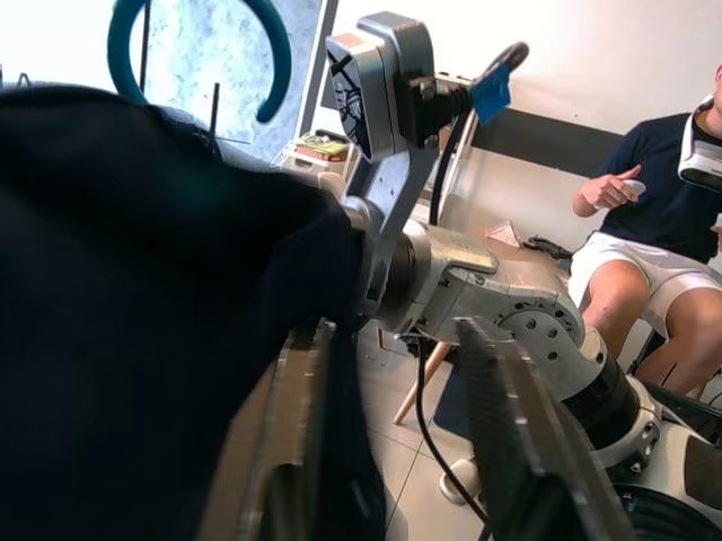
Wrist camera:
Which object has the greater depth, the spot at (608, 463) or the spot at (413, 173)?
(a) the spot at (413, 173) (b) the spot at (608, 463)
(b) the spot at (608, 463)
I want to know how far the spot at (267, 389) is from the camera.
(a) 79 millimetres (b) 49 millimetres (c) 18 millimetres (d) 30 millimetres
(a) 79 millimetres
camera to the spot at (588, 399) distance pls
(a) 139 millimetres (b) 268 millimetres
(b) 268 millimetres
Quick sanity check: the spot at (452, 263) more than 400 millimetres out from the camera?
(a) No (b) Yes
(a) No
